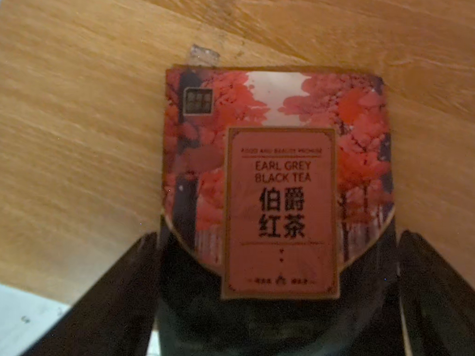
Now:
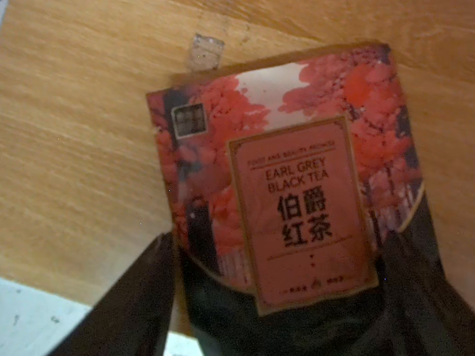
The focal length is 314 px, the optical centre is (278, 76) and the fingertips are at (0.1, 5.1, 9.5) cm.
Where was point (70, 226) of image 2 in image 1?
[53, 223]
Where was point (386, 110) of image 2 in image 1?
[372, 133]
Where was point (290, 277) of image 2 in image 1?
[257, 267]
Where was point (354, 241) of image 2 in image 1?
[323, 248]
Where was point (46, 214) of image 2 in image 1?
[28, 211]
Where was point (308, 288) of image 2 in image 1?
[272, 283]
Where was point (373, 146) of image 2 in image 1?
[355, 163]
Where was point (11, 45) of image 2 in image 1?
[4, 39]
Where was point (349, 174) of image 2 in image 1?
[329, 182]
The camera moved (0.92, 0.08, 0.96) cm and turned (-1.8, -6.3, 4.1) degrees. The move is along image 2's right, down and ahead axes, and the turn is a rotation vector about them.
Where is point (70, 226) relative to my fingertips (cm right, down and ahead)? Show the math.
Match in image 1: (53, 223)
Lens distortion: small
Corrected for the turn = (53, 223) rotated by (1.8, 6.3, -4.1) degrees = (114, 215)
Disparity in x = 114 - 70 = 44 px
Pixels from centre = 114 - 278 = -164 px
Depth = (focal length * move right - pixels from centre * move ahead) / disparity = (314 * 0.92 - (-164) * 0.96) / 44 = (288.88 - (-157.44)) / 44 = 446.32 / 44 = 10.1 cm
Right of the camera ≈ -6.7 cm
Down from the camera ≈ 4.5 cm
Offset = (right, down, depth) - fingertips = (-6.7, 4.5, 10.1) - (0.1, 5.1, 9.5) = (-6.8, -0.6, 0.6) cm
If I closed now, would that point be between the fingertips? no
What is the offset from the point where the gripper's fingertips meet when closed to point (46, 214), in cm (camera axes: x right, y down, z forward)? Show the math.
Match in image 1: (28, 211)
Lens distortion: small
Corrected for the turn = (28, 211) rotated by (1.8, 6.3, -4.1) degrees = (92, 205)
Disparity in x = 92 - 46 = 46 px
Pixels from centre = 92 - 278 = -186 px
Depth = (focal length * move right - pixels from centre * move ahead) / disparity = (314 * 0.92 - (-186) * 0.96) / 46 = (288.88 - (-178.56)) / 46 = 467.44 / 46 = 10.2 cm
Right of the camera ≈ -7.6 cm
Down from the camera ≈ 4.2 cm
Offset = (right, down, depth) - fingertips = (-7.6, 4.2, 10.2) - (0.1, 5.1, 9.5) = (-7.7, -0.9, 0.7) cm
If I closed now, would that point be between the fingertips? no
